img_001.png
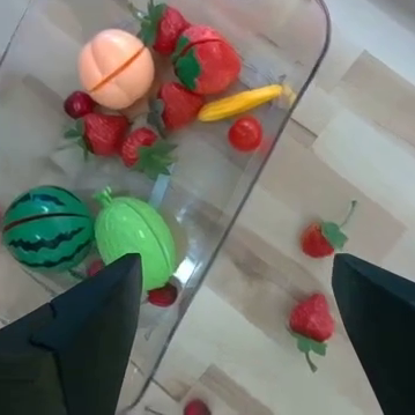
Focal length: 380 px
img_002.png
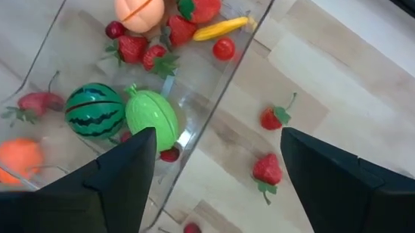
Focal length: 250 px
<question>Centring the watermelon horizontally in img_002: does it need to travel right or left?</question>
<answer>Right</answer>
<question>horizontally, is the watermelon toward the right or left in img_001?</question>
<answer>Left</answer>
